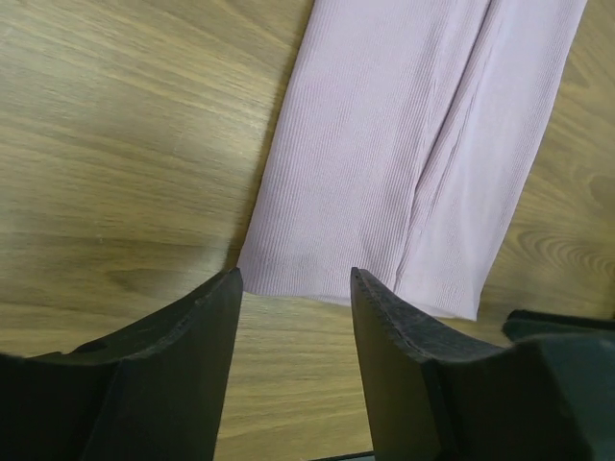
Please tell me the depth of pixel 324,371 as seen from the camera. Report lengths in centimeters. Around 24 centimeters
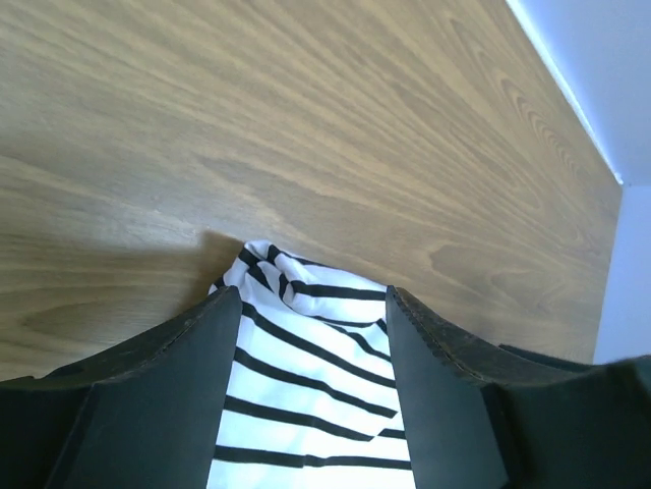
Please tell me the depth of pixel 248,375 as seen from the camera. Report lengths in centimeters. Around 19 centimeters
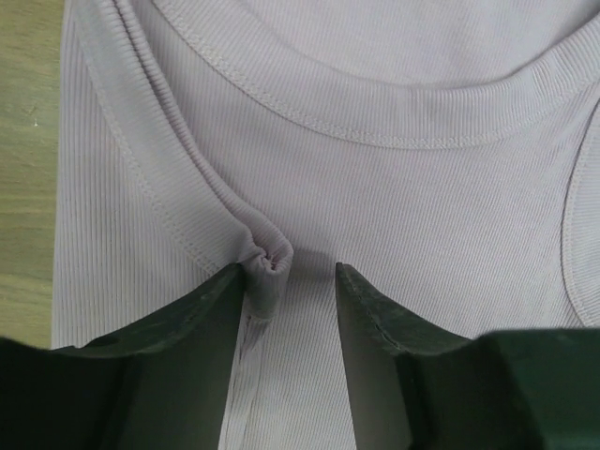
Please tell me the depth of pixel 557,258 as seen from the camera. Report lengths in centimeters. Around 19 centimeters
